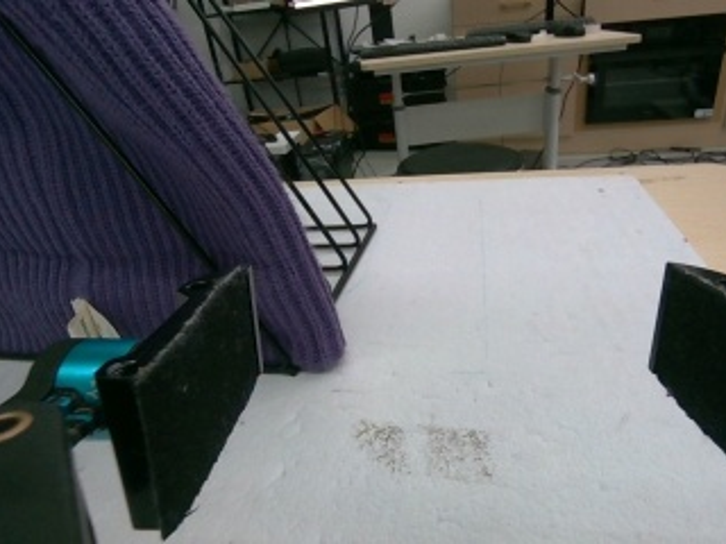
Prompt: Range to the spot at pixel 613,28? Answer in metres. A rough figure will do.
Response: 2.17 m

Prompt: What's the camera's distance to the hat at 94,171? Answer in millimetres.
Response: 211 mm

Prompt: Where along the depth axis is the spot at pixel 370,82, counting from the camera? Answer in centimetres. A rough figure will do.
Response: 278 cm

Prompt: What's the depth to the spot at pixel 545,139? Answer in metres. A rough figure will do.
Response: 1.87 m

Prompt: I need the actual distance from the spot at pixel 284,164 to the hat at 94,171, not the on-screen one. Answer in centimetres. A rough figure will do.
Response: 158 cm

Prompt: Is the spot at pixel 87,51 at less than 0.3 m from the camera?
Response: Yes

